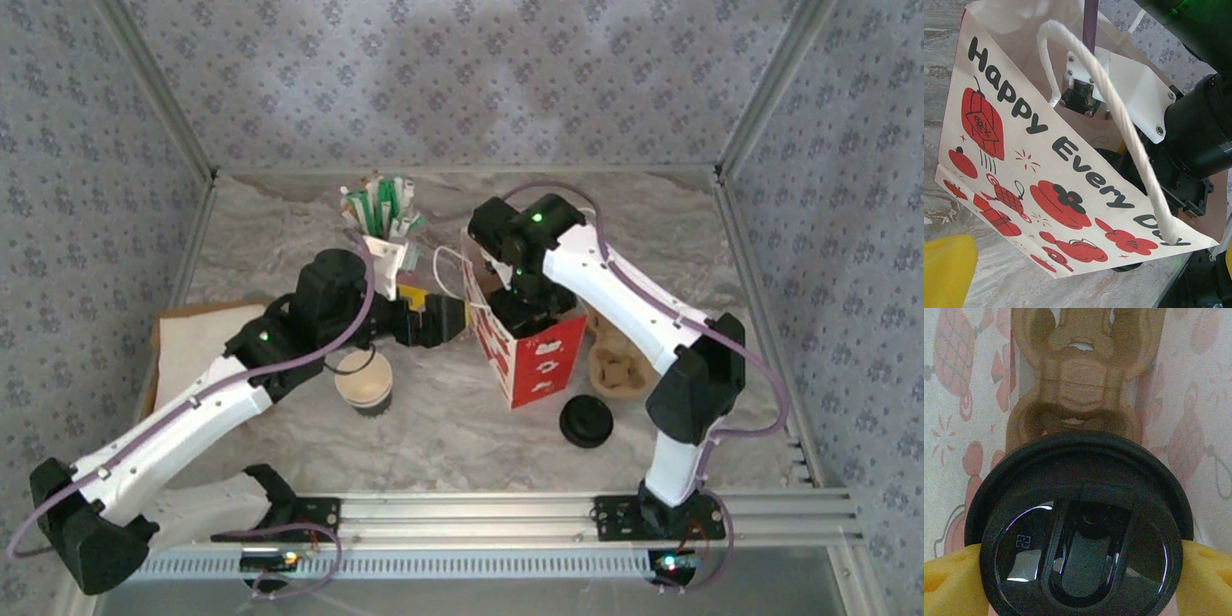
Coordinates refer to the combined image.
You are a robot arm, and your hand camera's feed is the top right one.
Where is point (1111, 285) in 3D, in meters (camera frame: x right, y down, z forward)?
(0.052, 0.208, 0.392)

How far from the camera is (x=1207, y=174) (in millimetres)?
162

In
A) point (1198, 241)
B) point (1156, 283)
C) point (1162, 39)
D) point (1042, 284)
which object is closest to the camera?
point (1198, 241)

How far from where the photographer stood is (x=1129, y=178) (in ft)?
0.51

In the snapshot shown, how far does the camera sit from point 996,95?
17.4cm

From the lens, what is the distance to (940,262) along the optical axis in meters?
0.08

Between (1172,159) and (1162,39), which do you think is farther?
(1162,39)

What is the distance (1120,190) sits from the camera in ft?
0.49

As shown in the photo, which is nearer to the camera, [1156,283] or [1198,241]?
[1198,241]

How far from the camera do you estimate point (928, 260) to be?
73 millimetres

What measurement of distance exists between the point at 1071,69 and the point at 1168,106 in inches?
2.93

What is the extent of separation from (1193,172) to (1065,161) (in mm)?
86

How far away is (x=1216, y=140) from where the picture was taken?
13.7 centimetres

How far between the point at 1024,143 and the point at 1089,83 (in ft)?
0.23

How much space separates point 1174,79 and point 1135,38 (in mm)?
174

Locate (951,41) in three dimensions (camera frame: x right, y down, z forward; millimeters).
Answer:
(-222, -198, 458)

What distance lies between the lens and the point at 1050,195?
0.681 feet

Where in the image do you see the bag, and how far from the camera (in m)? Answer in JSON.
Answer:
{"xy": [1050, 173], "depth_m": 0.193}
